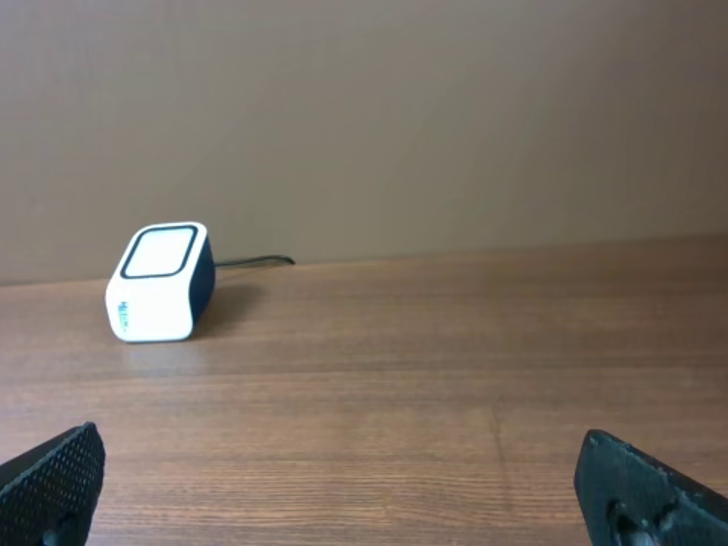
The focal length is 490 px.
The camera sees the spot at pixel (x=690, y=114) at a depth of 0.560 m.
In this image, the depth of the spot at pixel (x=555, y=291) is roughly 0.527 m.
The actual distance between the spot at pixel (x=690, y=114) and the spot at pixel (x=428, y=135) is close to 0.290 m.
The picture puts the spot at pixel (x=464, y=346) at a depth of 0.449 m.
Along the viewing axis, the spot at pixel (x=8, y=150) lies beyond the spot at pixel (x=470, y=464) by 0.263 m.
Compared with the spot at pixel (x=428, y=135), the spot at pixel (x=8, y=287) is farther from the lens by 0.089 m.
